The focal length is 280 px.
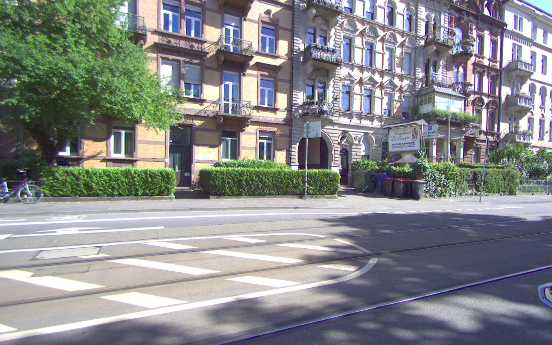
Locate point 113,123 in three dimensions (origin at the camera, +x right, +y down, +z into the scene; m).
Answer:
(-9.21, -2.73, 15.86)

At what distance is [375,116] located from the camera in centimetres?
2370

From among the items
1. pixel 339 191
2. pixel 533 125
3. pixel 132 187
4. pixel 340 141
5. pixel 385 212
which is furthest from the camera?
pixel 533 125

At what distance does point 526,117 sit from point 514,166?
18073 millimetres

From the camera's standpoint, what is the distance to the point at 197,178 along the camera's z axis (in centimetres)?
1751

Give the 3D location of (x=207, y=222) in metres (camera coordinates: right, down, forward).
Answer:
(-1.89, 1.23, 7.57)

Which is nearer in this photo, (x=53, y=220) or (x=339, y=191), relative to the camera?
(x=53, y=220)

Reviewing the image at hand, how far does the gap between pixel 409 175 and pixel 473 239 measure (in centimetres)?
1224

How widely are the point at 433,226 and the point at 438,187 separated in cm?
1196

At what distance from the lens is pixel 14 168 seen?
1218 centimetres

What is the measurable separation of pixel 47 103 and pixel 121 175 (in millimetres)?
3460

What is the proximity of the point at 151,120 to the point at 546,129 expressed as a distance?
151 feet

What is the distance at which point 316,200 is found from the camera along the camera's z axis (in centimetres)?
1295

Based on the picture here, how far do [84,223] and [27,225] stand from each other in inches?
47.2

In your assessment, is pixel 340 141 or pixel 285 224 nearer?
pixel 285 224

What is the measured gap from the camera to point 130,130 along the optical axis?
53.3 ft

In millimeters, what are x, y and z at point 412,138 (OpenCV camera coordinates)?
(8584, -2237, 18138)

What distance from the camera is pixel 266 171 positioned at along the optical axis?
13.5 metres

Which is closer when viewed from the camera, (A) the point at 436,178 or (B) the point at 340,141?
(A) the point at 436,178

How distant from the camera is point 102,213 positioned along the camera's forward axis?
29.3 feet

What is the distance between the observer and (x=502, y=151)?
81.1 ft

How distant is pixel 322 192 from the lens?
581 inches

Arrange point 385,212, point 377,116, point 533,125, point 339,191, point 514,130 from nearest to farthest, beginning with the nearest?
1. point 385,212
2. point 339,191
3. point 377,116
4. point 514,130
5. point 533,125
